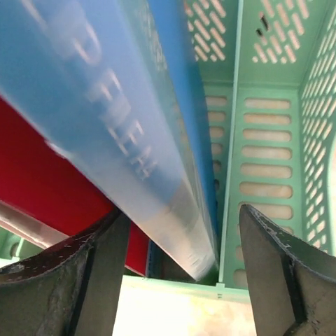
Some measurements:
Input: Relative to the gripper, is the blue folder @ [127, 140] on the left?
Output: yes
